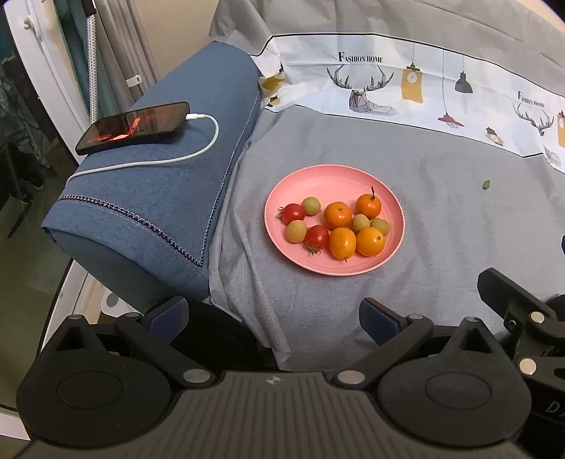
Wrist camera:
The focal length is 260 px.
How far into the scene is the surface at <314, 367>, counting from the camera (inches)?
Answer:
Depth: 10.9 in.
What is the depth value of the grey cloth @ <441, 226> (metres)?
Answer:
0.352 m or so.
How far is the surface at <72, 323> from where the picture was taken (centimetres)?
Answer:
Roughly 7.5 cm.
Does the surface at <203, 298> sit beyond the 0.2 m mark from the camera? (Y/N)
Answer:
Y.
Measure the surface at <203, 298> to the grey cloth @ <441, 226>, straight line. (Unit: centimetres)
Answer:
Best guess: 36.2 cm.
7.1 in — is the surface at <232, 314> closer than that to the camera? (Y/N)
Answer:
N.
